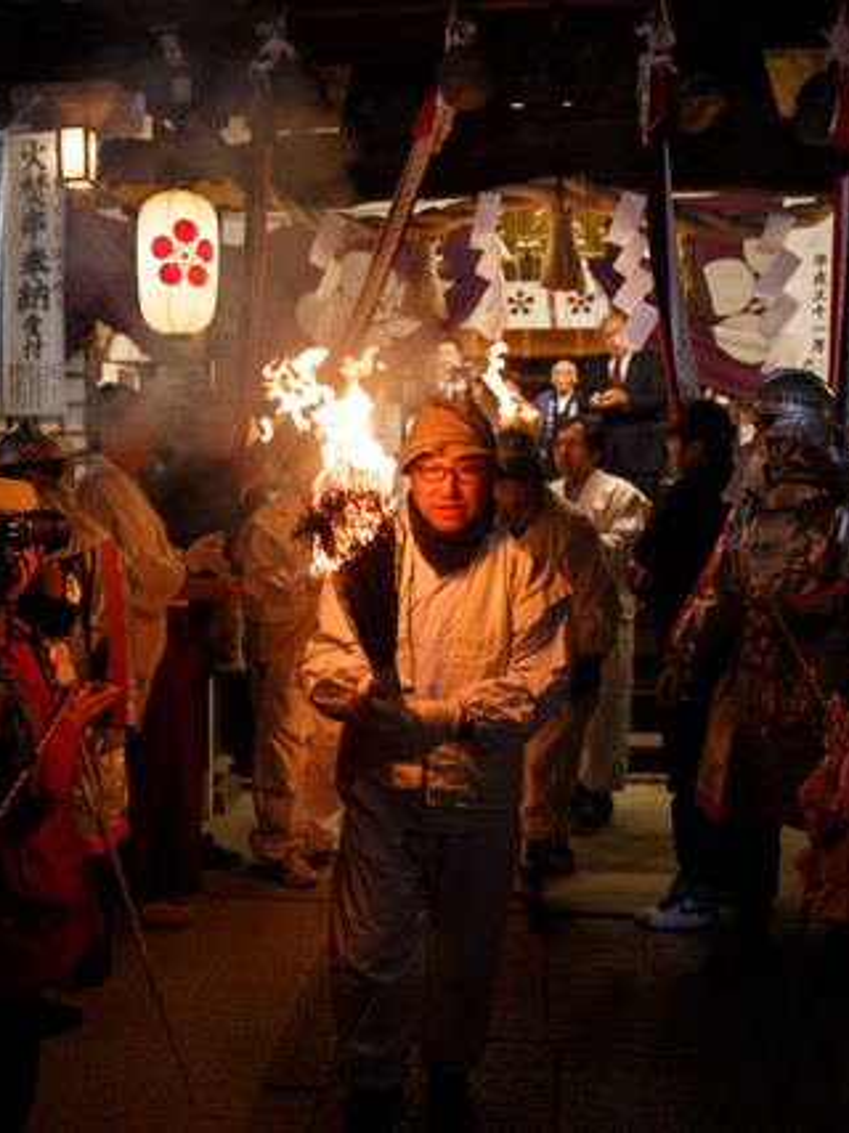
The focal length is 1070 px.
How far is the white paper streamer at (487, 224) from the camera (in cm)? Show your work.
Opposite edges: (490, 191), (481, 249)
Physical size ~ 41.9 cm
Apparent size = sqrt((490 - 481)**2 + (249 - 191)**2) = 59 px
Distance = focal length * physical size / apparent size = 1070 * 41.9 / 59 = 759.9 cm
